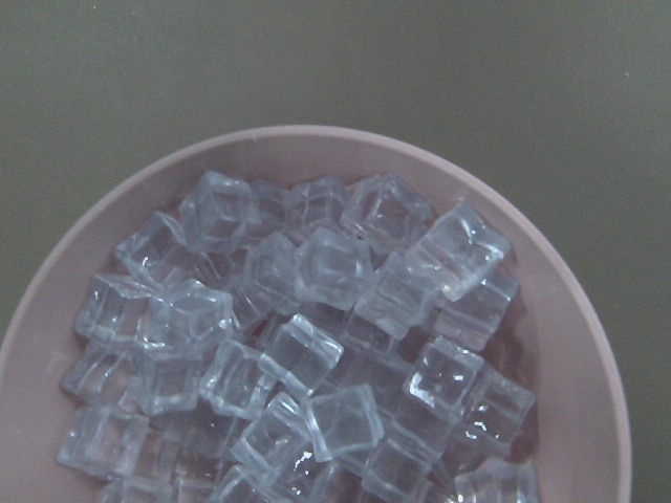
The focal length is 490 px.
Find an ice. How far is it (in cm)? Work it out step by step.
Location: (459, 250)
Opposite edges: (431, 279), (484, 224)
Size in the image = √((484 - 431)² + (279 - 224)²) = 76 px
Real size ≈ 2.6 cm
Depth = focal length · real size / size in the image = 490 · 2.6 / 76 = 16.8 cm
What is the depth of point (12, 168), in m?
0.274
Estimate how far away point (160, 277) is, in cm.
17.8
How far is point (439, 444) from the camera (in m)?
0.179
